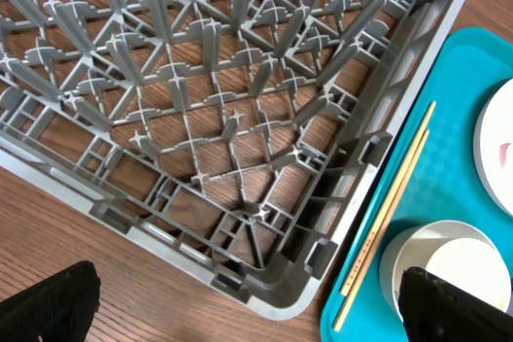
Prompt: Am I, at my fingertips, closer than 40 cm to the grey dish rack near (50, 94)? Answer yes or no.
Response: Yes

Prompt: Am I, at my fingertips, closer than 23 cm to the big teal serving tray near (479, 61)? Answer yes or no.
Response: No

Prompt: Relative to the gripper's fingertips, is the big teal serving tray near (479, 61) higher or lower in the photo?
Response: Higher

